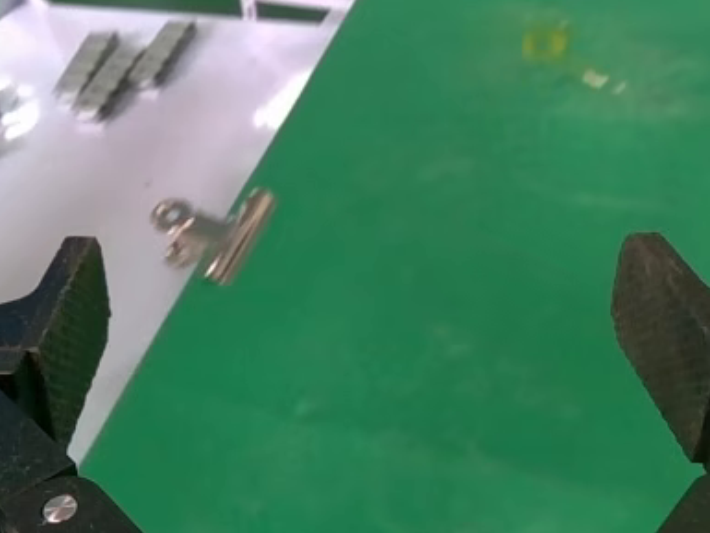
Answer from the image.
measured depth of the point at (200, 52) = 847mm.
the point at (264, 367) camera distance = 407mm.
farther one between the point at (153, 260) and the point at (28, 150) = The point at (28, 150).
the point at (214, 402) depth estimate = 392mm.
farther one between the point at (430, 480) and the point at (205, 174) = The point at (205, 174).
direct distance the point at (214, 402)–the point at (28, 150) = 458mm.
